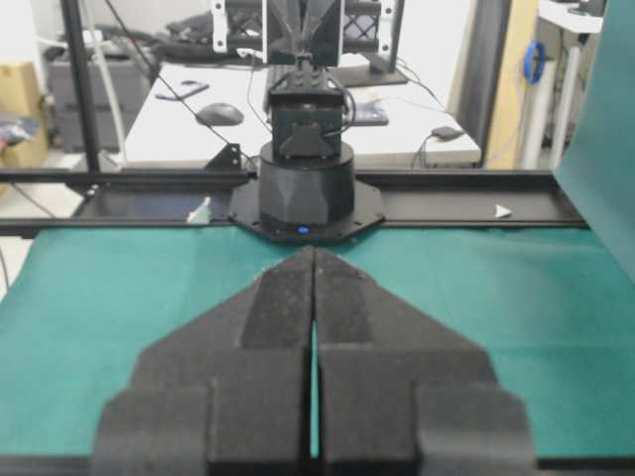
If I'm looking through this camera, how far away is point [138, 456]?
Options: 12 cm | 5 cm | 3 cm | 8 cm
8 cm
If I'm looking through this camera, how far away is point [604, 45]?
Options: 77 cm | 146 cm
77 cm
If I'm looking through this camera, how far away is point [220, 427]?
Options: 8 cm | 15 cm
8 cm
If I'm looking through this camera, how far away is point [424, 284]?
Options: 72 cm | 45 cm
72 cm
